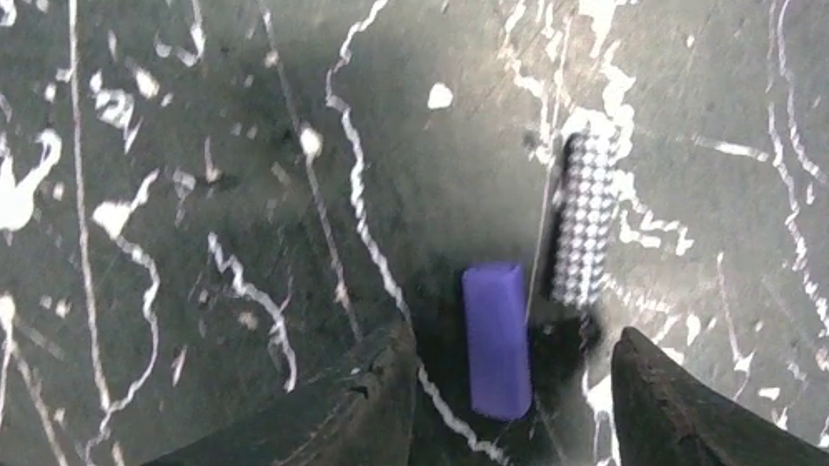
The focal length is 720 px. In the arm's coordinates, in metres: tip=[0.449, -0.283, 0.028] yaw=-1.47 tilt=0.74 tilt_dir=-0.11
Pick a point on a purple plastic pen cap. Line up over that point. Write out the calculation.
Purple plastic pen cap: pixel (491, 282)
Where the gripper would land: (510, 340)
Error right in the image ≈ -0.005 m
Error up in the image ≈ 0.013 m
Image right, in the arm's axes = (cos(yaw), sin(yaw)) = (cos(-1.47), sin(-1.47)) = (0.101, -0.995)
Image up, in the arm's axes = (-sin(yaw), cos(yaw)) = (0.995, 0.101)
Move = error right * image right + error up * image up = -0.005 * (0.101, -0.995) + 0.013 * (0.995, 0.101) = (0.012, 0.006) m
New position = tip + move = (0.449, -0.283) + (0.012, 0.006) = (0.461, -0.277) m
Length of the move = sqrt(0.012^2 + 0.006^2) = 0.013 m
Already lined up (within 0.02 m)? 0.013 < 0.02, so yes
